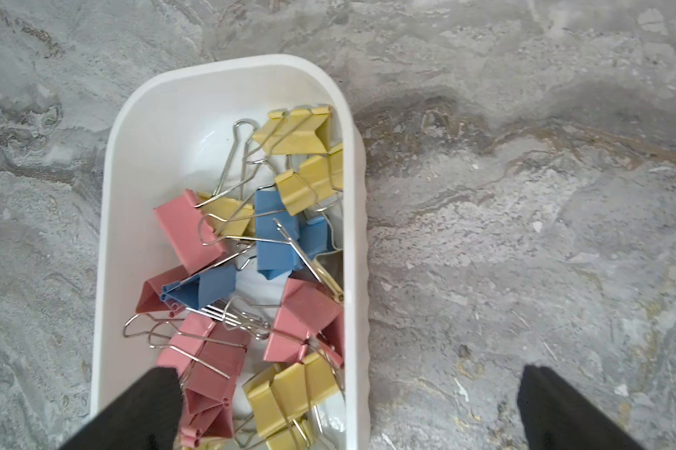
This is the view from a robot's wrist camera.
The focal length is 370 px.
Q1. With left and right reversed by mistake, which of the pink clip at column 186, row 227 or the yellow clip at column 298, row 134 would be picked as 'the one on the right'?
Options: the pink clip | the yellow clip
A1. the pink clip

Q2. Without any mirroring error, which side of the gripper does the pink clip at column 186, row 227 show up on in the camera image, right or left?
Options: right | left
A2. left

